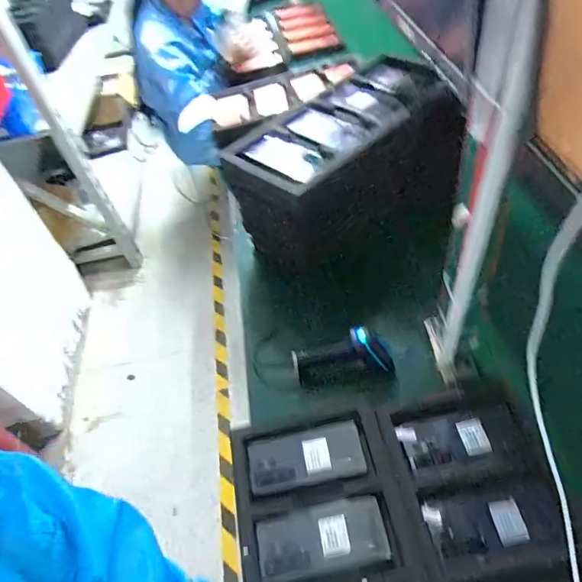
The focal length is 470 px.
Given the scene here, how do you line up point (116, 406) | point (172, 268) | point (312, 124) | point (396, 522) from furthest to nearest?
point (172, 268)
point (116, 406)
point (312, 124)
point (396, 522)

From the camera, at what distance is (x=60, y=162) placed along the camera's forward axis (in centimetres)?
216.9

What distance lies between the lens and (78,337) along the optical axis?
179.1cm

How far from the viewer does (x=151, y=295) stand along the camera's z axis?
1.986m

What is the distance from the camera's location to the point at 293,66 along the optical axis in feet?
4.961

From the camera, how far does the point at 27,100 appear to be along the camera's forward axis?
5.440 feet

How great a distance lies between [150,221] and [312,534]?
1.707 meters

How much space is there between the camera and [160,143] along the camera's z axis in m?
1.813

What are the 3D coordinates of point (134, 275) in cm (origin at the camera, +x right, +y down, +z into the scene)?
(-69.3, -6.9, 205.7)

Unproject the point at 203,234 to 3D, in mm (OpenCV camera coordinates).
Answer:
(-379, -247, 2019)

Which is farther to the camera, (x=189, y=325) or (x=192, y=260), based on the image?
(x=192, y=260)

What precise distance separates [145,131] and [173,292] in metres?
0.660

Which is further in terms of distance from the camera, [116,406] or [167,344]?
[167,344]

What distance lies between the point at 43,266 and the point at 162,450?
2.572 feet

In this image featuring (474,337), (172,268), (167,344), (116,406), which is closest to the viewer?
(474,337)

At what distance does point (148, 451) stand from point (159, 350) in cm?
40.1

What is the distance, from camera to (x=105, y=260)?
2.125 metres

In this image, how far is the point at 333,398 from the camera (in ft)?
2.506

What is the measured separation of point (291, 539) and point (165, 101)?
4.986ft

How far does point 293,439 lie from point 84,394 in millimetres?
1235

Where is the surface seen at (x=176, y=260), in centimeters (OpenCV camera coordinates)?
(-50.9, -13.4, 206.2)

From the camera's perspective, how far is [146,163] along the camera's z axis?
1.878 metres

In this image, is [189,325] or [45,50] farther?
[45,50]
